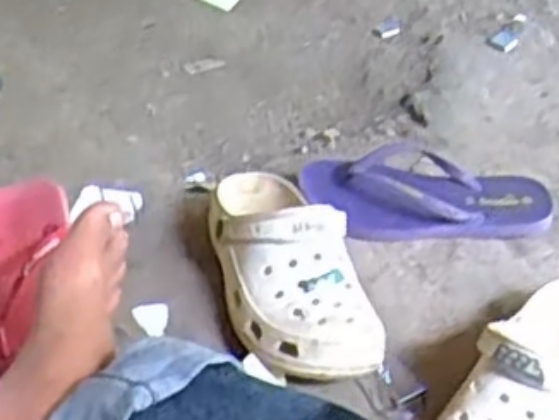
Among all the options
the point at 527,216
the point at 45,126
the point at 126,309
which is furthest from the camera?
the point at 45,126

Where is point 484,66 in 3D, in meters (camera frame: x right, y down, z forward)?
(0.229, -0.161, 1.142)

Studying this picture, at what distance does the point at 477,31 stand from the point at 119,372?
765 millimetres

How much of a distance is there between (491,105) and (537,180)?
131mm

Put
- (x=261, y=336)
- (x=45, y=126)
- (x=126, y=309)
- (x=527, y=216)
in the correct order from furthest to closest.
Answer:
1. (x=45, y=126)
2. (x=527, y=216)
3. (x=126, y=309)
4. (x=261, y=336)

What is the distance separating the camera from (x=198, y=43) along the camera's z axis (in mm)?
1258

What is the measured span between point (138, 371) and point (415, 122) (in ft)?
1.934

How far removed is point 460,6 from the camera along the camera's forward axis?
127.0 cm

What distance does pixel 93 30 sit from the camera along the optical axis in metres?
1.274

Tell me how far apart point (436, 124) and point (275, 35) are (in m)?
0.290

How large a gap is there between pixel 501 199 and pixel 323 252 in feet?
0.751

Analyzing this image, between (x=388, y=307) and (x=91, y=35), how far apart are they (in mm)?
592

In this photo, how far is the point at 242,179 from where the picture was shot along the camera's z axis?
957mm

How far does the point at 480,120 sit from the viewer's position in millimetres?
1063

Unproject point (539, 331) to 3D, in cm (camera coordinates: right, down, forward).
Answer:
(19.7, 9.2, 78.4)

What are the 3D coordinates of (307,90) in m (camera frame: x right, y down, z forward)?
(0.033, -0.139, 1.185)

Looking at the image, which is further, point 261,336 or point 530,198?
point 530,198

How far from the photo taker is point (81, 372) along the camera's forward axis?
0.599 m

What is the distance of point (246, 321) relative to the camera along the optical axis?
0.795 metres

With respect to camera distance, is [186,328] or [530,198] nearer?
[186,328]

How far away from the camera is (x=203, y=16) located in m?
1.303

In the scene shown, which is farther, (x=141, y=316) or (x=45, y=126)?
(x=45, y=126)

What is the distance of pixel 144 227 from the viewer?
963mm
